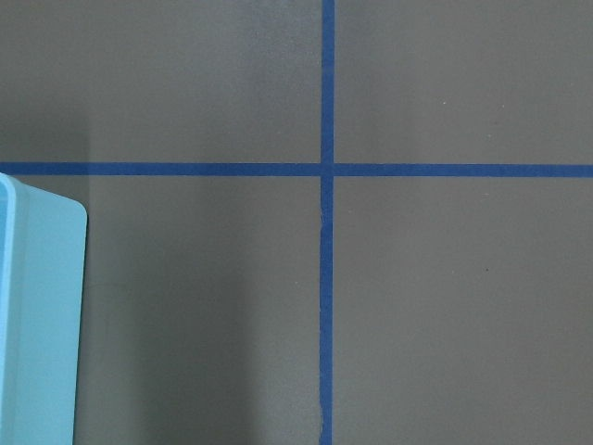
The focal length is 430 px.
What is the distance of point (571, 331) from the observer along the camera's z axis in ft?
1.11

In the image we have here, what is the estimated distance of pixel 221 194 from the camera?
0.34 metres

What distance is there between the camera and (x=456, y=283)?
1.109ft

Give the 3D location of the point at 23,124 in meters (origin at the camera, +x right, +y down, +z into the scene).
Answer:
(-0.218, -0.077, 0.339)

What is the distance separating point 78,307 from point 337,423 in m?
0.22

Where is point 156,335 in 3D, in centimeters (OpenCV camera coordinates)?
(-11.1, 9.0, 33.6)

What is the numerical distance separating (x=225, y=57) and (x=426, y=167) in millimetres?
182

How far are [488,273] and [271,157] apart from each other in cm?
19.5

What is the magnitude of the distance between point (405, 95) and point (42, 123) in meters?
0.29

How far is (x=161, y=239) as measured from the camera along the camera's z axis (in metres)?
0.34

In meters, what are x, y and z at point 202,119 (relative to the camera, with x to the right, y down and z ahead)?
(-0.075, -0.081, 0.340)

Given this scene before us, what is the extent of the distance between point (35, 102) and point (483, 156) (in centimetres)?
35.9

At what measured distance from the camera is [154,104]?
340 millimetres

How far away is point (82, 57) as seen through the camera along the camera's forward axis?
1.117 ft

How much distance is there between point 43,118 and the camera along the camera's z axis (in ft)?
1.11

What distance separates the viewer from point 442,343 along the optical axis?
33.7cm

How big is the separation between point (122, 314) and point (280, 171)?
0.17 metres

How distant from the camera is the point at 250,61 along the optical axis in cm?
34.1
